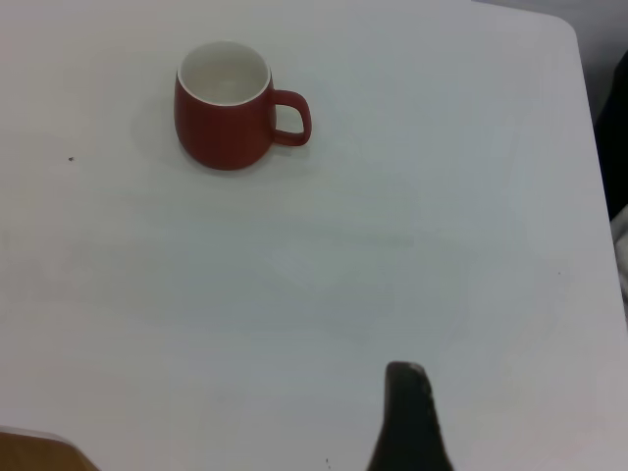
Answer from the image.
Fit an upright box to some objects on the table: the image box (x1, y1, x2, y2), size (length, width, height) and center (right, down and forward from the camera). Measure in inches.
red mug: [175, 41, 311, 170]; [4.6, 3.7, 3.2]; [-2.8, -4.5, 21.6] in

